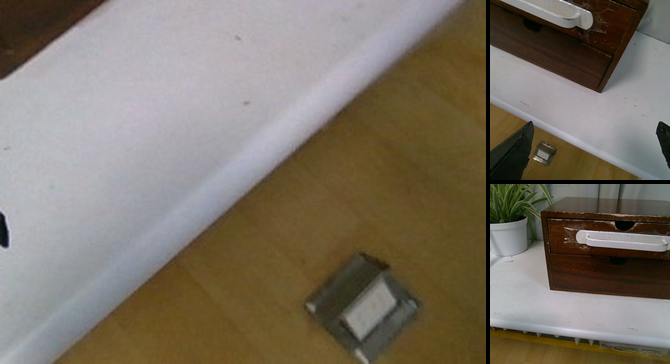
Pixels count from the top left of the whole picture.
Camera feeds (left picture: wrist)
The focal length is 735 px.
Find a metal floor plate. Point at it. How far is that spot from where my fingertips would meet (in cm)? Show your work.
Where the fingertips would meet: pixel (295, 214), depth: about 10.2 cm
Metal floor plate: pixel (364, 308), depth: about 104.0 cm
Ahead = object depth - fingertip depth = 104.0 - 10.2 = 93.8 cm
Right of the fingertips: about 19.3 cm
Down from the fingertips: about 30.5 cm
Distance = sqrt(ahead^2 + right^2 + down^2) = sqrt(93.8^2 + 19.3^2 + 30.5^2) = 100.5 cm
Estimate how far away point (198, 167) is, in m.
0.315
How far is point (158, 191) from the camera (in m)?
0.312
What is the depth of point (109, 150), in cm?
32.8
